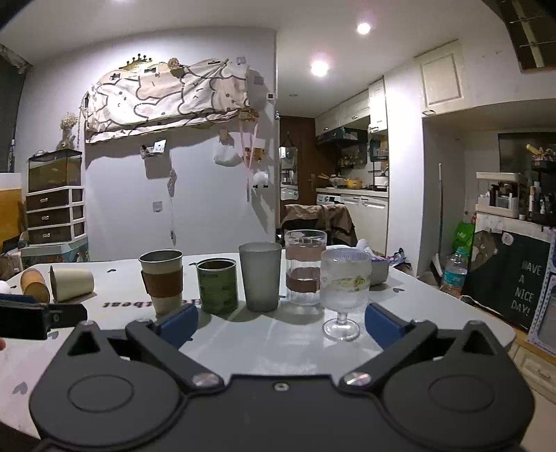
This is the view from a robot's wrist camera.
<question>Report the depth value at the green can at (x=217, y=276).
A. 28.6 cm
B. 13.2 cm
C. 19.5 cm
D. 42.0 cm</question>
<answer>D.</answer>
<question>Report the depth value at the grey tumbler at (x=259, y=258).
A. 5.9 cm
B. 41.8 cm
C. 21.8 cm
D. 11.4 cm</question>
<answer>B.</answer>
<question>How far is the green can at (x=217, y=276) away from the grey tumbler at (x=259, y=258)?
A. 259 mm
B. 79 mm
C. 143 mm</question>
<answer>B.</answer>
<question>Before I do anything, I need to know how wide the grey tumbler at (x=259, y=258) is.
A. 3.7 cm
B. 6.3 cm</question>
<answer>B.</answer>
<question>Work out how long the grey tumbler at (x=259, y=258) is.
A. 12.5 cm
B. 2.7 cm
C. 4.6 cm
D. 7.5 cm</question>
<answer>A.</answer>
